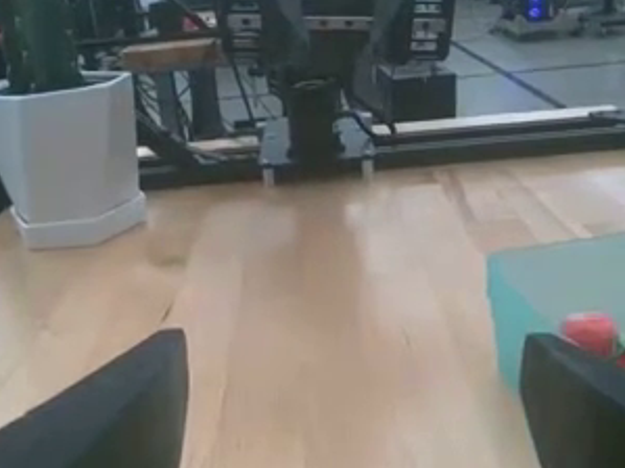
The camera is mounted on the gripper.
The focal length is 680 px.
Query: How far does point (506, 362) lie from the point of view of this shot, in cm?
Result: 37.8
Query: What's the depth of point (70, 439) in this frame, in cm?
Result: 6.8
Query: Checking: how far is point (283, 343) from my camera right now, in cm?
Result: 44.2
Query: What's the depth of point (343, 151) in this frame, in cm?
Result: 73.8
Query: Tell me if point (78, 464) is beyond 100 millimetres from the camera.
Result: No.
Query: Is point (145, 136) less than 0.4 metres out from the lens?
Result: No.
